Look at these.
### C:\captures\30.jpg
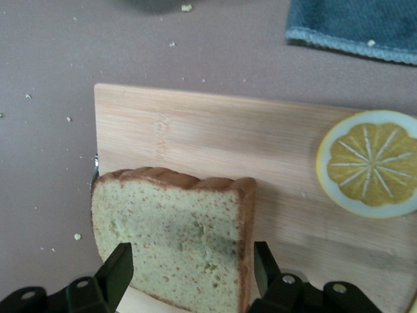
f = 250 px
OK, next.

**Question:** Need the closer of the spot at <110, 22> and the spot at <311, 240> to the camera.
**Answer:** the spot at <311, 240>

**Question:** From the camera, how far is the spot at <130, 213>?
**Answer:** 20.1 cm

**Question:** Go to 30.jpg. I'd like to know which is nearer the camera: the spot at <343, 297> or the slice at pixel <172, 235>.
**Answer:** the spot at <343, 297>

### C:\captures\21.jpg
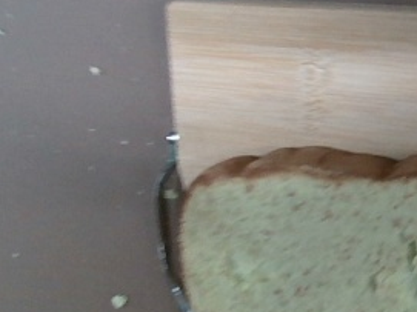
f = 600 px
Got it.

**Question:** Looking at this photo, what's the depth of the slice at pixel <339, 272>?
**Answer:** 24.9 cm

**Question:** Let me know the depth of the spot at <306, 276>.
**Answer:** 25.8 cm

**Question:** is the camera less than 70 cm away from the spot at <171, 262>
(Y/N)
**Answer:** Y

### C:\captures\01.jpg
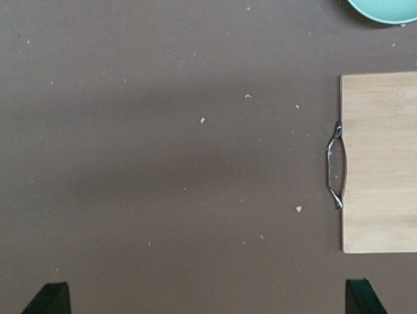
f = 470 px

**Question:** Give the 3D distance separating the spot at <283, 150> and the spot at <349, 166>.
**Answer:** 8.5 cm

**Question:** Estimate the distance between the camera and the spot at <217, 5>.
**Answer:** 56.1 cm

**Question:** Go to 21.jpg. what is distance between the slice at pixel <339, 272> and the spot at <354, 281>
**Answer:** 0.7 cm

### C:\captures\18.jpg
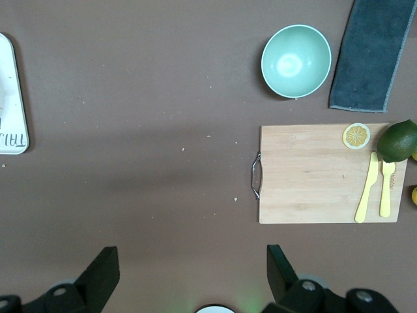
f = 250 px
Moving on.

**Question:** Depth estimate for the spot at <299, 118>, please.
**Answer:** 55.7 cm

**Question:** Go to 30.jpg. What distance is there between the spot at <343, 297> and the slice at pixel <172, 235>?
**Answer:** 12.2 cm

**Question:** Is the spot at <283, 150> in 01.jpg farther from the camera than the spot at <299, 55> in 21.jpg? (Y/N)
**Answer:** Y

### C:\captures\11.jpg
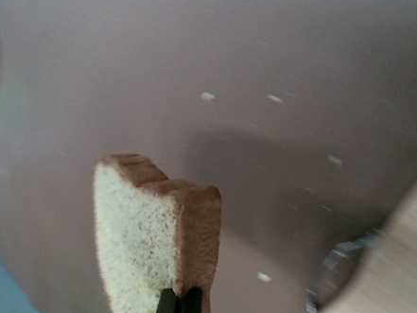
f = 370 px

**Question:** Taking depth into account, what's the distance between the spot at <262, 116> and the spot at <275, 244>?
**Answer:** 11.3 cm

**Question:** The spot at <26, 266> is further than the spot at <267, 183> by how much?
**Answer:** 49.7 cm

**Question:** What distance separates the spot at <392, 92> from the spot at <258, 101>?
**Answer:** 9.9 cm

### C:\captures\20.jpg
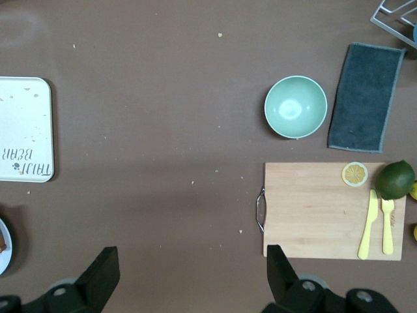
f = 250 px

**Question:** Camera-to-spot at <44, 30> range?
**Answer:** 61.6 cm

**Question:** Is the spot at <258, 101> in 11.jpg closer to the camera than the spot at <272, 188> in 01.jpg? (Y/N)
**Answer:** Y

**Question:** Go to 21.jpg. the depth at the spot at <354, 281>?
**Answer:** 24.7 cm

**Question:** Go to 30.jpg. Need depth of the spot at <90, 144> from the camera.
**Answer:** 24.7 cm

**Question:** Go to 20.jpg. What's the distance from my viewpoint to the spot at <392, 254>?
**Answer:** 60.2 cm

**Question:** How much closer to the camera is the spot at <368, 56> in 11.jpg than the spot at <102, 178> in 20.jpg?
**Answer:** 41.5 cm

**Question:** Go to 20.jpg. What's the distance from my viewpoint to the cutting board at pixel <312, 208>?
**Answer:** 60.3 cm

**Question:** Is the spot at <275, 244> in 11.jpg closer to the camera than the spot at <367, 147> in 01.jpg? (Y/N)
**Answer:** Y

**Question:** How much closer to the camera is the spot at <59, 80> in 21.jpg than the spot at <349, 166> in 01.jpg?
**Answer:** 25.8 cm

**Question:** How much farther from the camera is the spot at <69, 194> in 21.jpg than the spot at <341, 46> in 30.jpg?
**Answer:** 21.8 cm

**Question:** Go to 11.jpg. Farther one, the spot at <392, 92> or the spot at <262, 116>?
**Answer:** the spot at <262, 116>

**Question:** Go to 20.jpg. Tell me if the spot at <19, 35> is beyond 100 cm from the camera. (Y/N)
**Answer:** N

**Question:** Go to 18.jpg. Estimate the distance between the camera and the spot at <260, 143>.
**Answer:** 56.1 cm

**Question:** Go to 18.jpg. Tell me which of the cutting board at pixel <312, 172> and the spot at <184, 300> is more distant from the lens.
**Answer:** the spot at <184, 300>

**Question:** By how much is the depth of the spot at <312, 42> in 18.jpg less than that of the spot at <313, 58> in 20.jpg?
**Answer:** 9.0 cm

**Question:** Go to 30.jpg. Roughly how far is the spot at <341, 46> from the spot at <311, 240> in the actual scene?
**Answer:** 11.8 cm

